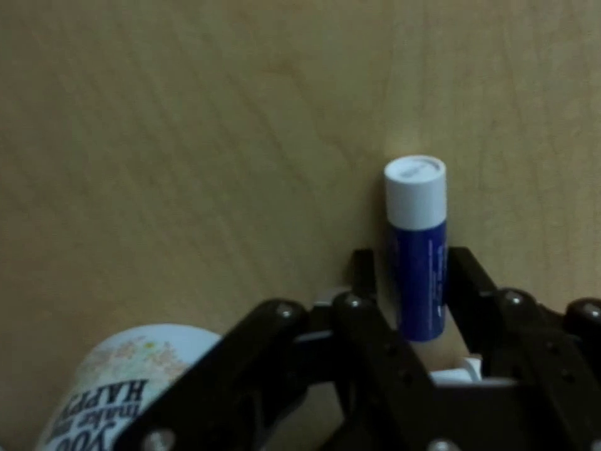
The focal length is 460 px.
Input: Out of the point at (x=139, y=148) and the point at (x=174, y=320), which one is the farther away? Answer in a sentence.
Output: It's the point at (x=174, y=320).
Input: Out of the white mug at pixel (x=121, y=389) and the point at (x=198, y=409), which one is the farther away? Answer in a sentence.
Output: It's the white mug at pixel (x=121, y=389).
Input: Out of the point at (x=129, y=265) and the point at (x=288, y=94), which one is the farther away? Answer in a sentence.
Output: It's the point at (x=129, y=265).
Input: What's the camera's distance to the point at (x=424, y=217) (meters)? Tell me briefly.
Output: Depth: 0.143 m.
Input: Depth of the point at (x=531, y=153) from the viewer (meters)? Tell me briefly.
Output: About 0.154 m from the camera.
